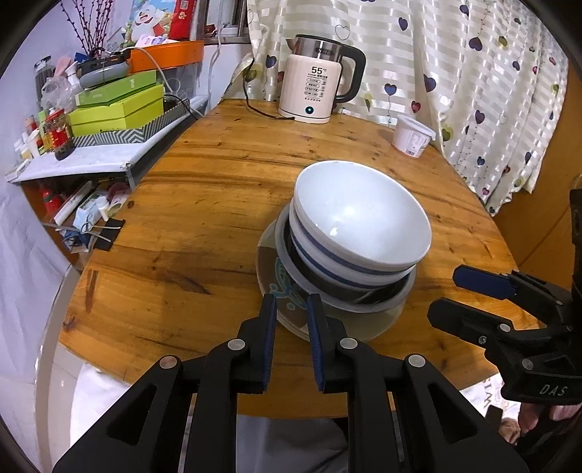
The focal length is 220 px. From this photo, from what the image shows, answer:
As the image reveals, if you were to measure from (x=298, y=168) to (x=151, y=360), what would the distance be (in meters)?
0.33

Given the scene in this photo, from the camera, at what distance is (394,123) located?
2.230 feet

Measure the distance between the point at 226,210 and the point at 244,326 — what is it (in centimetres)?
20.2

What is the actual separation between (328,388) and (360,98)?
2.580ft

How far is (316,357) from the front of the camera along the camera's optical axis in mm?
80

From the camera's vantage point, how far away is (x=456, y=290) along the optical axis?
0.24 metres

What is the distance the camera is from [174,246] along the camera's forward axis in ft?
0.74

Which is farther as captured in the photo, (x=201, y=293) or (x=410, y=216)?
(x=201, y=293)

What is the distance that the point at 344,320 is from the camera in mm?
165

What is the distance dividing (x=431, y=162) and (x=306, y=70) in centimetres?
43.2

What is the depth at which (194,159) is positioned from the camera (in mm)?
337

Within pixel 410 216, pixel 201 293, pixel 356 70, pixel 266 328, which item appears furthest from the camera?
pixel 356 70

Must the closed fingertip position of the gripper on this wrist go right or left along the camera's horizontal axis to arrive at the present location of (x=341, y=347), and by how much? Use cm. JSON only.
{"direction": "right", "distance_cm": 2.0}

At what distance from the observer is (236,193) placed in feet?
0.96

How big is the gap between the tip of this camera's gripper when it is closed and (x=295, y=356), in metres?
0.08

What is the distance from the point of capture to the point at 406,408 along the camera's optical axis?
0.05 m

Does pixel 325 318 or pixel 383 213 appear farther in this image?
pixel 383 213

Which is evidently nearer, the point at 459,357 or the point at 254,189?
the point at 459,357

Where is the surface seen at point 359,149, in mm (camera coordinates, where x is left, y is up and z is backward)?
(-157, 211, -453)

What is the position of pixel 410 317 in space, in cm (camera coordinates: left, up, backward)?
(-13.4, -8.1, -21.2)

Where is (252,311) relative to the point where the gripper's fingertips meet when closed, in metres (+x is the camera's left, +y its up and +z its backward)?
(0.033, -0.027, -0.065)

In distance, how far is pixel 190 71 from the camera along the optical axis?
1.670ft

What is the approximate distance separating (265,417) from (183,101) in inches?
25.98

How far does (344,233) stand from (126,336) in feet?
0.77

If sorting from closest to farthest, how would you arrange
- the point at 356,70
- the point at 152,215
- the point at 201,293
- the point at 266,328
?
the point at 266,328 < the point at 201,293 < the point at 152,215 < the point at 356,70

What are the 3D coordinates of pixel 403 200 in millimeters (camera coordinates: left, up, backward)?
(-102, 39, -179)

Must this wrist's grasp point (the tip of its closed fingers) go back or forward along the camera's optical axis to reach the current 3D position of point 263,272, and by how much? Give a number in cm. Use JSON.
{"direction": "forward", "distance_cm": 5.3}
